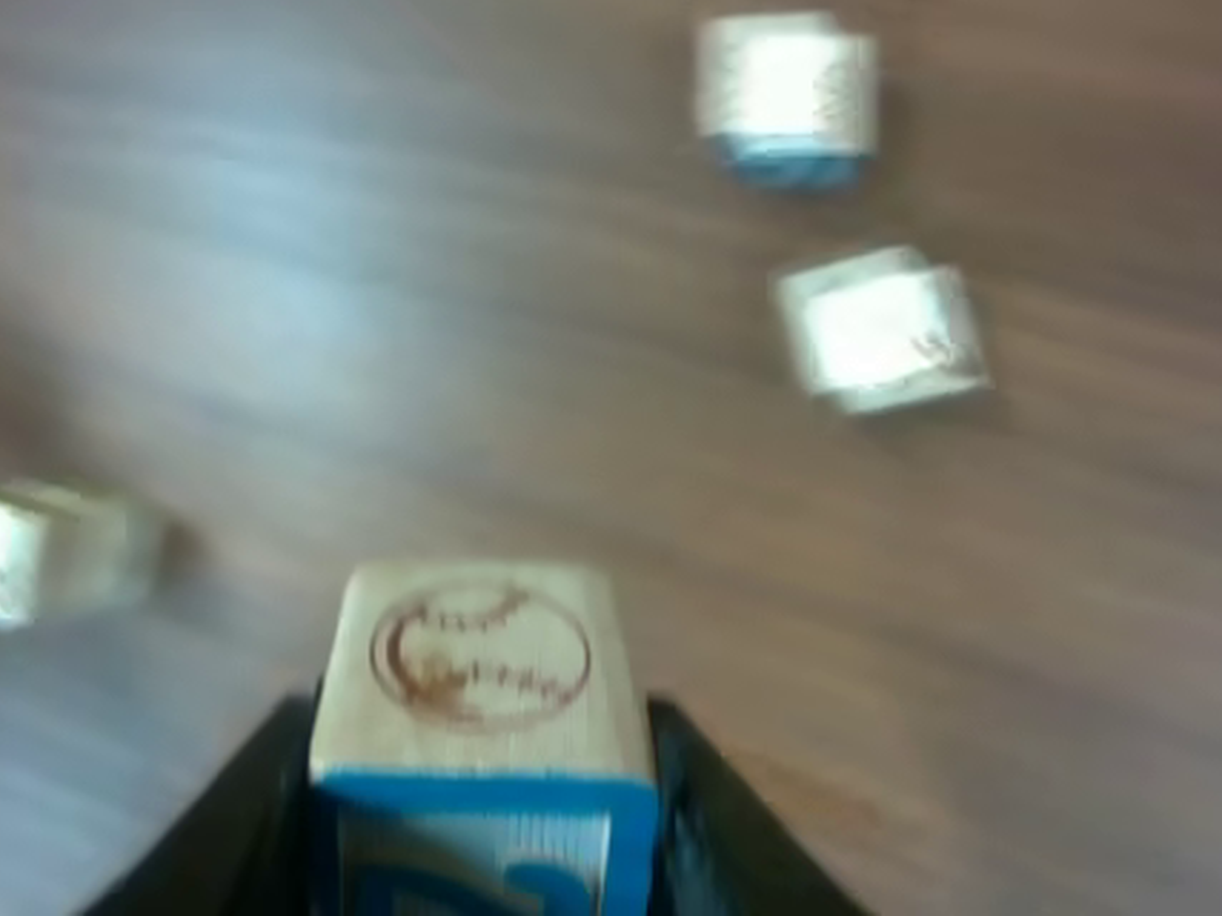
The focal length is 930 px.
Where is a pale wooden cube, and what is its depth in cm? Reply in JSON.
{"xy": [482, 771], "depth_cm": 7.5}
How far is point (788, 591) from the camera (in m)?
0.254
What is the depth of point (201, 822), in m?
0.066
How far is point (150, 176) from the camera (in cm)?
31.1
